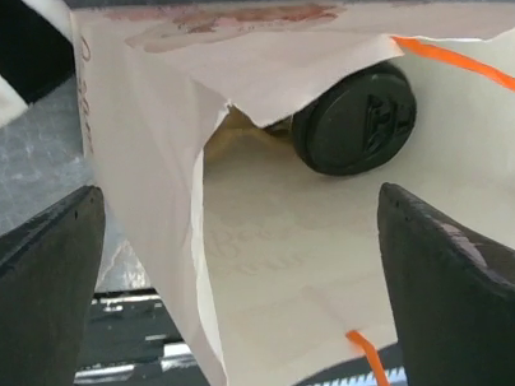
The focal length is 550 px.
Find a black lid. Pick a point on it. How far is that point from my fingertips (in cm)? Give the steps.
Where the fingertips would meet: at (238, 199), depth ~ 14.9 cm
Black lid: at (355, 125), depth ~ 35.5 cm
Forward = object depth - fingertip depth = 35.5 - 14.9 = 20.6 cm
Right of the fingertips ~ 7.2 cm
Down from the fingertips ~ -2.2 cm
Total distance = sqrt(forward**2 + right**2 + down**2) = sqrt(20.6**2 + 7.2**2 + (-2.2)**2) = 21.9 cm
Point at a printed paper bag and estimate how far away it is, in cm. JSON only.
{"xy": [250, 229], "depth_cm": 31.0}
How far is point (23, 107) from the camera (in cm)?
39.0
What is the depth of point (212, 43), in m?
0.211
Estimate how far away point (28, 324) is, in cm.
9.7
